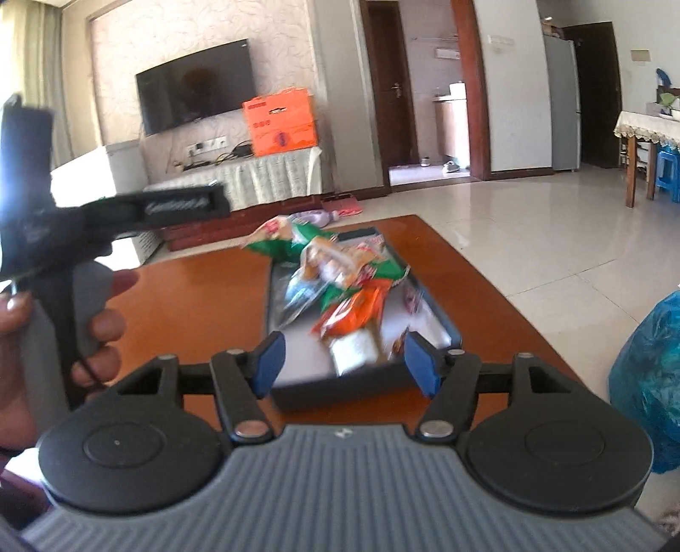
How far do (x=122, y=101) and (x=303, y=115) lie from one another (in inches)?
63.77

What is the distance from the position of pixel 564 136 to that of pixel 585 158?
3.705ft

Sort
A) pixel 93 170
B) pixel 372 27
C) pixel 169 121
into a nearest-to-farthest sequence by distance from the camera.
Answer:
1. pixel 93 170
2. pixel 169 121
3. pixel 372 27

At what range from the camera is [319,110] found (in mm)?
2134

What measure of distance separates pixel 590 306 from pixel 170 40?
3075mm

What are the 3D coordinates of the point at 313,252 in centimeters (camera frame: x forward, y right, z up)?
(37.0, -3.9, 1.1)

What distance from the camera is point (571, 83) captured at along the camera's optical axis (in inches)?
87.86

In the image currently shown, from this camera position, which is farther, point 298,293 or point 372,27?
point 372,27

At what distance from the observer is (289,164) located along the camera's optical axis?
1897mm

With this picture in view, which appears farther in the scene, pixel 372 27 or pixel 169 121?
pixel 372 27

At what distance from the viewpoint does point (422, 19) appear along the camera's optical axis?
2.842 metres

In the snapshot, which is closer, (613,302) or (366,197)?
(613,302)

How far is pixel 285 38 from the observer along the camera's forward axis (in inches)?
74.07

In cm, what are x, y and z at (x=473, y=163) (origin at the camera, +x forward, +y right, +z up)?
(268.0, 119.2, 92.0)

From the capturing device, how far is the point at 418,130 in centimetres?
351.0

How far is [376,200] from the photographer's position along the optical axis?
7.950ft

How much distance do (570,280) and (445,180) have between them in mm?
1821

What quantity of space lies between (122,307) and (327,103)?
6.851 feet

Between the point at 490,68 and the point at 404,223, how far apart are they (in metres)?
2.454

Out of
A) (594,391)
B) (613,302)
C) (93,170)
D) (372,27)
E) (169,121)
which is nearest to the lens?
(594,391)

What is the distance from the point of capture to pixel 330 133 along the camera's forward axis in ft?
7.297

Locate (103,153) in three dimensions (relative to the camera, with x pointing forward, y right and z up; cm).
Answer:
(143.6, -150.9, 67.5)

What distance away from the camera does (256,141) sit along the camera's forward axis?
1.842 meters
